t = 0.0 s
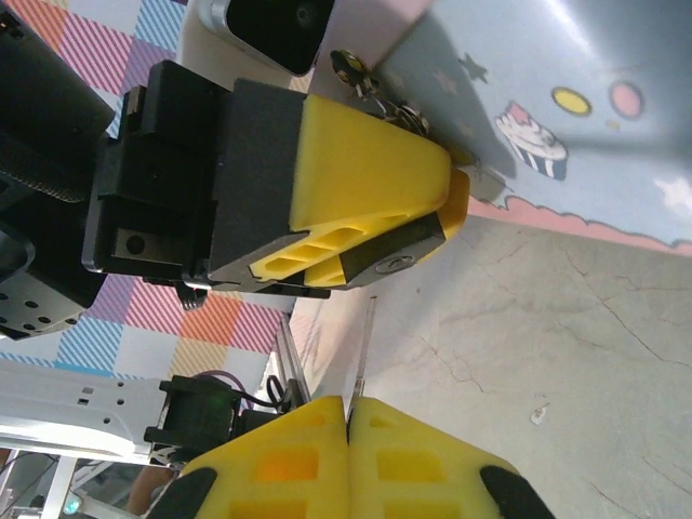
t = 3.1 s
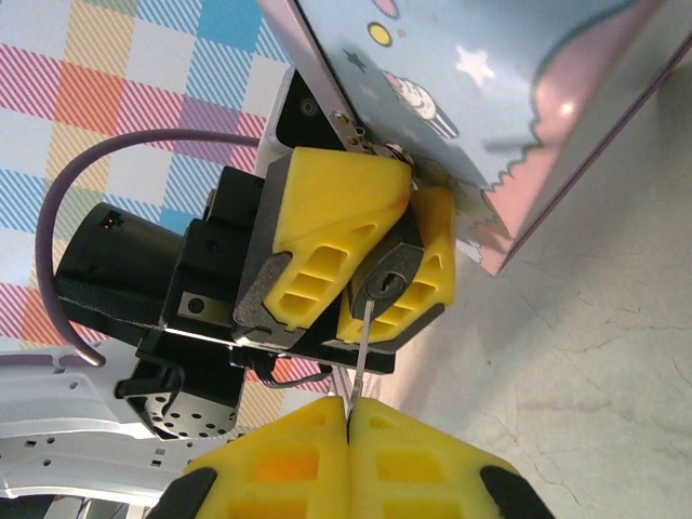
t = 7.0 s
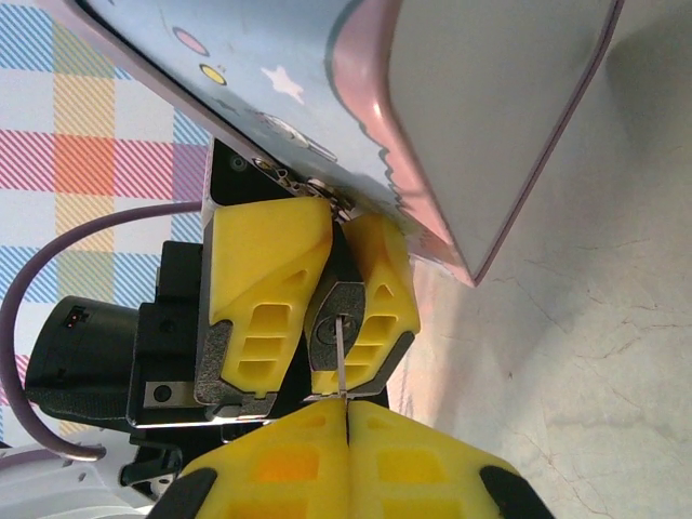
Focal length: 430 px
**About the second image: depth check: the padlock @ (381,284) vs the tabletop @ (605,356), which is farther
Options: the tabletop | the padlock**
the tabletop

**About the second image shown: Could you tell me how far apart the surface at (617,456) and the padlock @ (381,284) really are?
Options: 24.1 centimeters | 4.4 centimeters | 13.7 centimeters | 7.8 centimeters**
13.7 centimeters

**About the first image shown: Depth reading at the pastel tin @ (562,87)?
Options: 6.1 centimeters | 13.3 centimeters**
6.1 centimeters

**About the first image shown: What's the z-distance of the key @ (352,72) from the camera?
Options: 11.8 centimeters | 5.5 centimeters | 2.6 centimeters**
11.8 centimeters

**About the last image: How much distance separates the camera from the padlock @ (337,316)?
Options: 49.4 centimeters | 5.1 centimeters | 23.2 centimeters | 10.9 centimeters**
10.9 centimeters

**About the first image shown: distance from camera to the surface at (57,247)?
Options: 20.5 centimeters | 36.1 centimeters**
20.5 centimeters

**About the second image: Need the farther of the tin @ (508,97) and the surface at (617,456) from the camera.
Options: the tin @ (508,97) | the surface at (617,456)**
the surface at (617,456)

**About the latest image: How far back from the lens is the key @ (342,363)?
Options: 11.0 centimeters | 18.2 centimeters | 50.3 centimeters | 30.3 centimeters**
11.0 centimeters

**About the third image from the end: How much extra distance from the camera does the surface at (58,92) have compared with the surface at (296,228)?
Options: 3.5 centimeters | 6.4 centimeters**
6.4 centimeters

